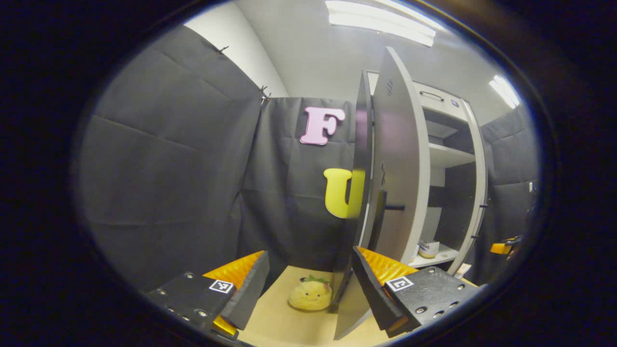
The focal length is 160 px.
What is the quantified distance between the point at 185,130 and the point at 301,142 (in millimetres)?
751

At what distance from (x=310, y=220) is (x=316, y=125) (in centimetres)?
75.5

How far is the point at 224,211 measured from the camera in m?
0.81

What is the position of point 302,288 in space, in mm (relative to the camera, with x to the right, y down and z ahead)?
(-30, 623, 551)

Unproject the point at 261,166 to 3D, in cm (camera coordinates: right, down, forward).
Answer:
(-32.0, -6.8, 100.8)

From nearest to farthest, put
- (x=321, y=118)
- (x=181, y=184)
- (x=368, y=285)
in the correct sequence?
1. (x=368, y=285)
2. (x=181, y=184)
3. (x=321, y=118)

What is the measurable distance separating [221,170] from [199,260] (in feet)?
2.01

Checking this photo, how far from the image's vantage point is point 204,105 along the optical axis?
0.60m

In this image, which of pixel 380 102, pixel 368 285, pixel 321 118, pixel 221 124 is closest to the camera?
pixel 368 285

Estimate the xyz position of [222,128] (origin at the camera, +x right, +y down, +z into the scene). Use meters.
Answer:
(-0.516, -0.312, 0.781)

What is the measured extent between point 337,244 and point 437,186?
725 mm

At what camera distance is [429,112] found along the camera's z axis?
0.42 m

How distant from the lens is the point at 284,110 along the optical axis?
112.1 cm

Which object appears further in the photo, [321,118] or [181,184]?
[321,118]

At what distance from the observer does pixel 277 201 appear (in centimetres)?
96.7

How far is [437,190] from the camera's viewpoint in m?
0.60

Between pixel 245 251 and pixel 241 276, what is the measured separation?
1028 millimetres

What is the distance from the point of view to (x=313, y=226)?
3.069ft

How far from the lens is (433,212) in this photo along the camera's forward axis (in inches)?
23.53

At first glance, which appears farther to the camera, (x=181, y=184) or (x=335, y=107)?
(x=335, y=107)

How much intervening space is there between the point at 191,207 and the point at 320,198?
0.75m

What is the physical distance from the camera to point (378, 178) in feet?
1.27

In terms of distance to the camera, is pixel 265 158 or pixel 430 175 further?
pixel 265 158
